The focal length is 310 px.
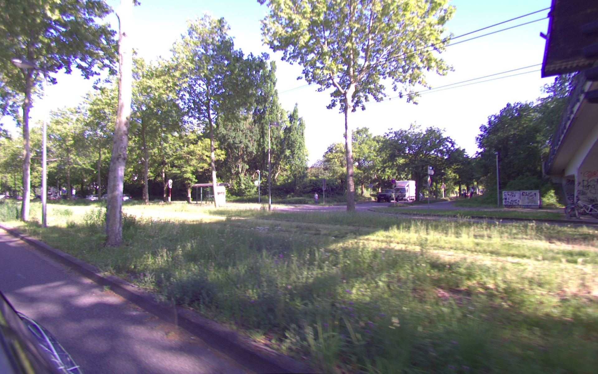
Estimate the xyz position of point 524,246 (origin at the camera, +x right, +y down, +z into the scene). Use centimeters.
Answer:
(523, 132, 705)

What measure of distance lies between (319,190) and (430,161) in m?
16.7

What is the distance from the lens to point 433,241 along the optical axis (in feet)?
26.2

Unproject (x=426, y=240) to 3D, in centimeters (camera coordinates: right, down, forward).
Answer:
(342, 139, 806)

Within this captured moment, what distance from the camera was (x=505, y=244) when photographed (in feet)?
23.5

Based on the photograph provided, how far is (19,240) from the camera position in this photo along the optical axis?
383 inches

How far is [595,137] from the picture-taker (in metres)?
17.5

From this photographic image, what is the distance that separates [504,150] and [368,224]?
101 ft

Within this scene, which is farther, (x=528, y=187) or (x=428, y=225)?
(x=528, y=187)

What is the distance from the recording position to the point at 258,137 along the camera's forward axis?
152 feet

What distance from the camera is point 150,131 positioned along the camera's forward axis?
34119mm

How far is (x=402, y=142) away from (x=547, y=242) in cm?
3208

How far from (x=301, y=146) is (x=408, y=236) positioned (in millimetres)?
37299

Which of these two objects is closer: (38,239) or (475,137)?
(38,239)

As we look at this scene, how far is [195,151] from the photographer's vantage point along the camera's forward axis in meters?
41.9

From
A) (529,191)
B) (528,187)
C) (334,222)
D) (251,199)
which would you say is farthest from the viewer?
(251,199)

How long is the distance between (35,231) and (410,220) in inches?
557

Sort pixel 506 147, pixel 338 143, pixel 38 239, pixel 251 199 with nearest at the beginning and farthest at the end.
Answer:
pixel 38 239 → pixel 506 147 → pixel 251 199 → pixel 338 143

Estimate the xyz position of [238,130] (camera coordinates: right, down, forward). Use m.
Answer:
(-8.57, -8.20, 47.37)

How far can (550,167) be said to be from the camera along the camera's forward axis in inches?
1138

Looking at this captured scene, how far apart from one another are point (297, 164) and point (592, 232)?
119 feet

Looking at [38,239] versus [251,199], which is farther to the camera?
[251,199]

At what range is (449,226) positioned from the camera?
36.4ft
